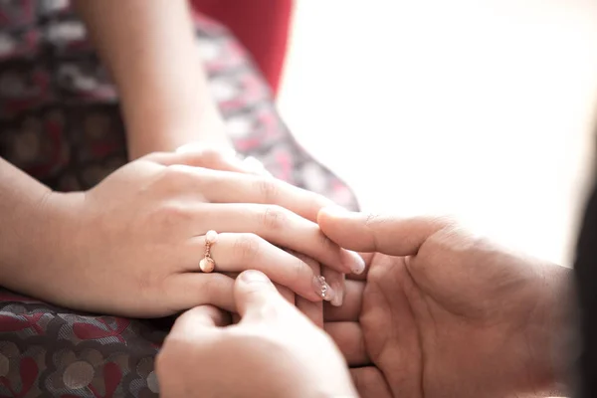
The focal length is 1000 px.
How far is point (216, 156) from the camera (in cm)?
44.6
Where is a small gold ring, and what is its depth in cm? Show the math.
Position in the image: (207, 258)
Edges: (206, 273), (212, 230)
Apparent size = √((212 − 206)² + (273 − 230)²) = 43 px
True size ≈ 1.8 cm
Distance from the camera = focal length × true size ÷ apparent size = 1000 × 1.8 ÷ 43 = 41.9 cm
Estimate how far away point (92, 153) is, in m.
0.466
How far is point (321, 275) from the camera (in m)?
0.430
